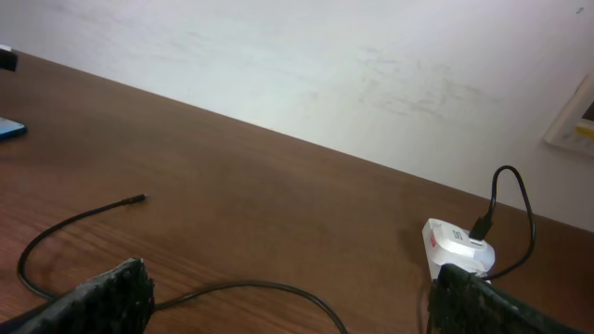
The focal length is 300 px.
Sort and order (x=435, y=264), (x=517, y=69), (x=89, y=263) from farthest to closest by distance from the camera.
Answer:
1. (x=517, y=69)
2. (x=435, y=264)
3. (x=89, y=263)

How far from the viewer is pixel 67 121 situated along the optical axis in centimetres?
49.0

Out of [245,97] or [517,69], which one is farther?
[245,97]

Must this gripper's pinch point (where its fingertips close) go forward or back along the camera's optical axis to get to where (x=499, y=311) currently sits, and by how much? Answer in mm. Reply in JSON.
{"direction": "back", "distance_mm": 28}

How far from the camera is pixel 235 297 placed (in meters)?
0.281

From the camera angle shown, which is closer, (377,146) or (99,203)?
(99,203)

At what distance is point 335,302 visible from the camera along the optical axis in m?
0.301

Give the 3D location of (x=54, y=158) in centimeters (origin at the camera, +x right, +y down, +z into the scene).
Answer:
(-32.0, -1.1, 39.8)

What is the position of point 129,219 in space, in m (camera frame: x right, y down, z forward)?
(-0.184, 0.060, 0.335)

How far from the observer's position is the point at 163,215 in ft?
1.155

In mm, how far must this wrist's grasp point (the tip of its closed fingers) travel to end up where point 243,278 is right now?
227

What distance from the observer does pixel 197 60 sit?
0.625 meters

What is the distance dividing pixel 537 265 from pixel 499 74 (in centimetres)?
31.4

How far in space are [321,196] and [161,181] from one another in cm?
23.2

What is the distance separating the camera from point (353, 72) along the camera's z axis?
56.8 centimetres

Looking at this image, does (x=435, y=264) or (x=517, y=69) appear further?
(x=517, y=69)

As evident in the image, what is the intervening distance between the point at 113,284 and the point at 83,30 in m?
0.784

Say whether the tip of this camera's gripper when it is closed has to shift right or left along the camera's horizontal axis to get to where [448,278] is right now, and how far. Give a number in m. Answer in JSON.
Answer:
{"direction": "right", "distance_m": 0.045}

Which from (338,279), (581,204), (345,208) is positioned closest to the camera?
(338,279)

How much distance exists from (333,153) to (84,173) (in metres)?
0.423

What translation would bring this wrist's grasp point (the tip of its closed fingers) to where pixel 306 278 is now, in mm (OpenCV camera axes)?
(13, 85, 226)

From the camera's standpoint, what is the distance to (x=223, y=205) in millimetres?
395

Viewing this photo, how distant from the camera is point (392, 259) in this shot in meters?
0.379

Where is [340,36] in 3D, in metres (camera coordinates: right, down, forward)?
(0.083, -0.236, 0.548)

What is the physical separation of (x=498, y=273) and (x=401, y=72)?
0.357 metres

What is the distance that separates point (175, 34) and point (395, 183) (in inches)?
20.89

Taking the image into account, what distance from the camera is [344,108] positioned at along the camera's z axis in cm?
59.8
